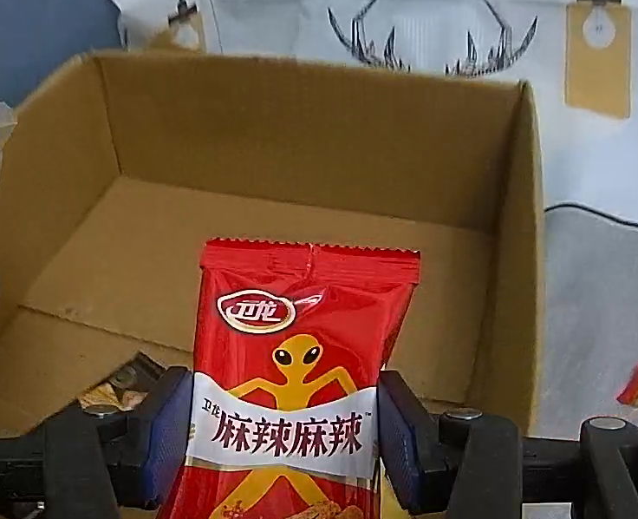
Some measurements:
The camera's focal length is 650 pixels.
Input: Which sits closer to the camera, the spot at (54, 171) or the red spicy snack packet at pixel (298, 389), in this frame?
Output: red spicy snack packet at pixel (298, 389)
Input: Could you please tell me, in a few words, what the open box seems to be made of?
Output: Brown cardboard
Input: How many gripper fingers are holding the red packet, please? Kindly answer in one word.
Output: Two
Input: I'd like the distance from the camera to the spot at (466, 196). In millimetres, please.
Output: 376
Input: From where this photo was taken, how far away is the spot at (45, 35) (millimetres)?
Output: 445
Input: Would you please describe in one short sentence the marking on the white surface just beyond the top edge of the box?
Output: It has a dark drawing that looks like a pair of antlers.
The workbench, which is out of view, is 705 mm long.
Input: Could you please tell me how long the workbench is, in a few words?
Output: 705 mm
